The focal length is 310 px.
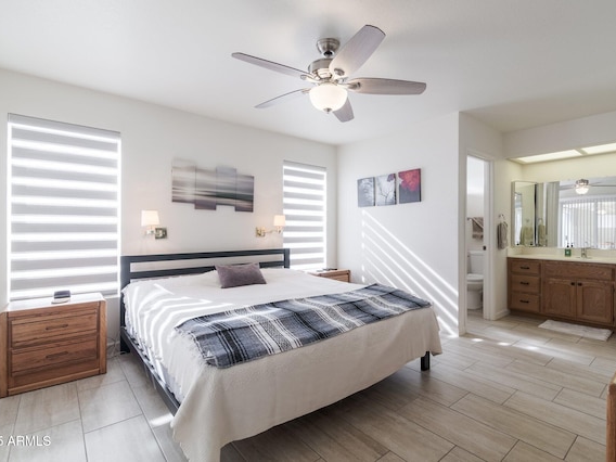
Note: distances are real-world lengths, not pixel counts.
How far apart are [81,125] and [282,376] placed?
320cm

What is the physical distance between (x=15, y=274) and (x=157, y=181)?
4.97 ft

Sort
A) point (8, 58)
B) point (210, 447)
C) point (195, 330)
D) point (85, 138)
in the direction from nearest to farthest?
1. point (210, 447)
2. point (195, 330)
3. point (8, 58)
4. point (85, 138)

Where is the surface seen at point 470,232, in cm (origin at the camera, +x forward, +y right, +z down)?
(570, 301, 3)

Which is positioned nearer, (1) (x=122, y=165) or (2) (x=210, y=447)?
(2) (x=210, y=447)

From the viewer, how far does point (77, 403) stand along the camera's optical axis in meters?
2.38

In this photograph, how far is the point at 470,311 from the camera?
4.78 metres

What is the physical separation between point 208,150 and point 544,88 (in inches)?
148

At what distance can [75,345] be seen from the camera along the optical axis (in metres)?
2.76

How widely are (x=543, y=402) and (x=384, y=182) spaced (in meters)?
3.13

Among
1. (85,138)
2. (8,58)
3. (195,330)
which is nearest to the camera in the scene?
(195,330)

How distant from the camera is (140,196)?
11.6 ft

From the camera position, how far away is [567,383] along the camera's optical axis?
2.52 meters

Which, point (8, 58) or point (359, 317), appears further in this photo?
point (8, 58)

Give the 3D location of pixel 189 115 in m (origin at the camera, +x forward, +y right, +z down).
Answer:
(3.88, -1.44, -1.41)

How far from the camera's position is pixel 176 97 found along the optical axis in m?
3.42

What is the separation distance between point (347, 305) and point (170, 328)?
125 centimetres

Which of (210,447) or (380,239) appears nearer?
(210,447)

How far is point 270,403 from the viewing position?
5.57 ft

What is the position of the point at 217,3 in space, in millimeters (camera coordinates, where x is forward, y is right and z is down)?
(1990, -562, -1422)

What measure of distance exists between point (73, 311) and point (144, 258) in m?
0.86

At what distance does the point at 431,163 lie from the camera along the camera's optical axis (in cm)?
400

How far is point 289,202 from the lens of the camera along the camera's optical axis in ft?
15.8
